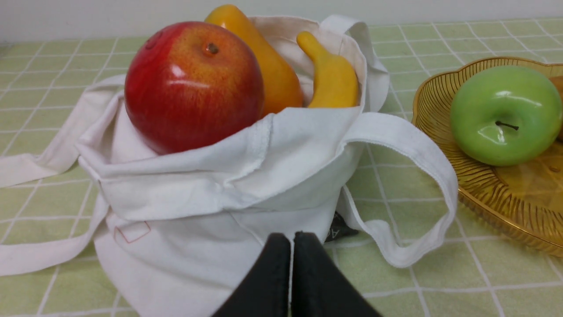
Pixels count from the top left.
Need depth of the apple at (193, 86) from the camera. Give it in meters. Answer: 0.199 meters
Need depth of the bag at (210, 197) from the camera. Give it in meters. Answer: 0.209 meters
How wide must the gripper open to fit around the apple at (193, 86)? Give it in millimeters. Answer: 75 millimeters
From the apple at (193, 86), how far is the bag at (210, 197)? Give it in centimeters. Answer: 5.8 centimeters
